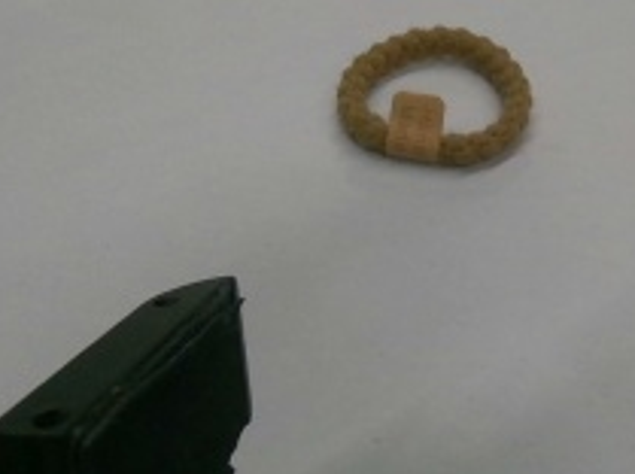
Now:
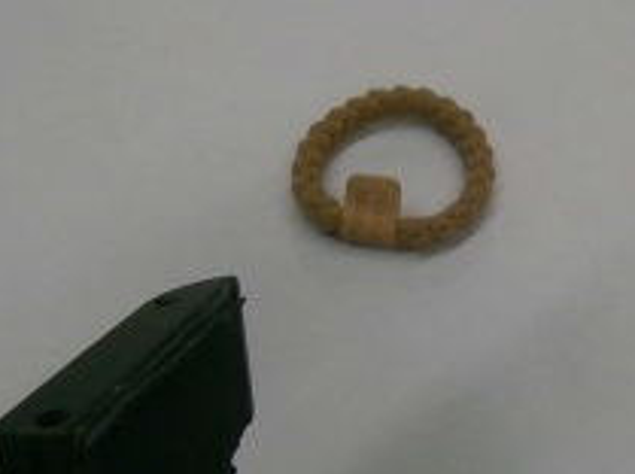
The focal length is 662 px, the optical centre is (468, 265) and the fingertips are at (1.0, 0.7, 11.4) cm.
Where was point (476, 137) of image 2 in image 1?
[513, 71]
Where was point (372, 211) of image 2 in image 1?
[416, 126]
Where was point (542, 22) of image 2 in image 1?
out of view
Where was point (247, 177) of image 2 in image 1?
[292, 102]
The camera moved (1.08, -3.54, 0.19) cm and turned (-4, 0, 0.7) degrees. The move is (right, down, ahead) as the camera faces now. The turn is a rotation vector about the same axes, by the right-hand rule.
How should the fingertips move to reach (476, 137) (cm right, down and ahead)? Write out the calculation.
Match in image 1: (513, 71)
Lens distortion: small
With the camera's turn undone = (513, 71) rotated by (4, 0, -0.7) degrees = (511, 19)
Shift in y = 19 - 137 = -118 px
Pixels from centre = 19 - 265 = -246 px
Depth = (focal length * move down - pixels from centre * move ahead) / shift = (662 * (-3.54) - (-246) * 0.19) / (-118) = (-2343.48 - (-46.74)) / (-118) = -2296.74 / (-118) = 19.5 cm
Right of the camera = (x - centre x) * depth / focal length = (476 - 468) * 19.5 / 662 = 0.2 cm
Down from the camera = (y - centre y) * depth / focal length = (137 - 265) * 19.5 / 662 = -3.8 cm
Offset = (right, down, depth) - fingertips = (0.2, -3.8, 19.5) - (1.0, 0.7, 11.4) = (-0.8, -4.5, 8.1) cm
Is that point where the fingertips would close? no
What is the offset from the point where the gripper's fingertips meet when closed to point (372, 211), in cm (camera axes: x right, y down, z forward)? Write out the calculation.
Match in image 1: (416, 126)
Lens distortion: small
With the camera's turn undone = (416, 126) rotated by (4, 0, -0.7) degrees = (413, 78)
Shift in y = 78 - 211 = -133 px
Pixels from centre = 78 - 265 = -187 px
Depth = (focal length * move down - pixels from centre * move ahead) / shift = (662 * (-3.54) - (-187) * 0.19) / (-133) = (-2343.48 - (-35.53)) / (-133) = -2307.95 / (-133) = 17.4 cm
Right of the camera = (x - centre x) * depth / focal length = (372 - 468) * 17.4 / 662 = -2.5 cm
Down from the camera = (y - centre y) * depth / focal length = (211 - 265) * 17.4 / 662 = -1.4 cm
Offset = (right, down, depth) - fingertips = (-2.5, -1.4, 17.4) - (1.0, 0.7, 11.4) = (-3.5, -2.1, 6.0) cm
Is that point where the fingertips would close? no
